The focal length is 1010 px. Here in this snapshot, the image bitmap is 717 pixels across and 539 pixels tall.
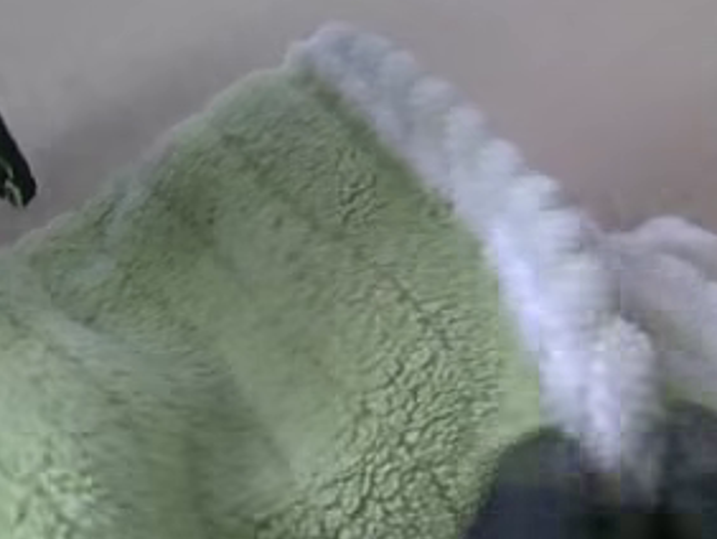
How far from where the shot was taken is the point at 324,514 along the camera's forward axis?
10.4 cm

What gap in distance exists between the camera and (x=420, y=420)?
4.31 inches

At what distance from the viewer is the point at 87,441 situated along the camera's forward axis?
0.098 m

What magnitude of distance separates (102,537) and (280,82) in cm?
8.2

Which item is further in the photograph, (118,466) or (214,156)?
(214,156)

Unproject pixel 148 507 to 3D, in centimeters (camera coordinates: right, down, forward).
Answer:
(-1.9, 2.2, 9.4)

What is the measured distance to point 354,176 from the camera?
13.6 centimetres

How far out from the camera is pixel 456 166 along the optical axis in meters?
0.130

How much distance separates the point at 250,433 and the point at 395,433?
0.65 inches

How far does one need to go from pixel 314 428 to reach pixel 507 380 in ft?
0.073

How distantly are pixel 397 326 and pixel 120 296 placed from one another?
3.6 cm

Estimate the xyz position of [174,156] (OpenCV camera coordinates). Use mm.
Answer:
(-24, -15, 145)

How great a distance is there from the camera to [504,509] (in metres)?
0.070

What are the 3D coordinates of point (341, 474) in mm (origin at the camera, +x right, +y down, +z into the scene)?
(-2, 22, 108)

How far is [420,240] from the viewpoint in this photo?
0.411 feet

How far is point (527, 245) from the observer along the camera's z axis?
0.114 meters

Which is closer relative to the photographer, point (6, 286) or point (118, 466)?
point (118, 466)

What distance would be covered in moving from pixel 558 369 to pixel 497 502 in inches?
1.11

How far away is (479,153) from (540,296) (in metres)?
0.030

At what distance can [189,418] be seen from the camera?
112mm
